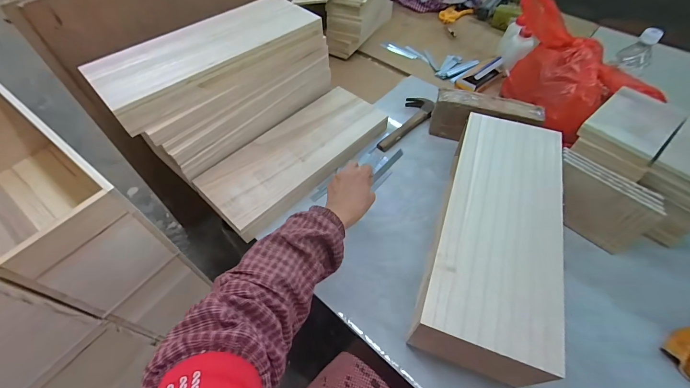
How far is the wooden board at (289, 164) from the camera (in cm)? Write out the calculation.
Opposite edges: (218, 214), (363, 99)
Actual size ≈ 38.4 cm
Apparent size = √((363 - 218)² + (214 - 99)²) = 185 px
Focal length ≈ 310 px
Distance = focal length × actual size / apparent size = 310 × 38.4 / 185 = 64.3 cm
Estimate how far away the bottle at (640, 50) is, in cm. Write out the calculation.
Opposite edges: (619, 67), (663, 30)
Actual size ≈ 11.7 cm
Apparent size = √((663 - 619)² + (67 - 30)²) = 57 px
Distance = focal length × actual size / apparent size = 310 × 11.7 / 57 = 63.6 cm
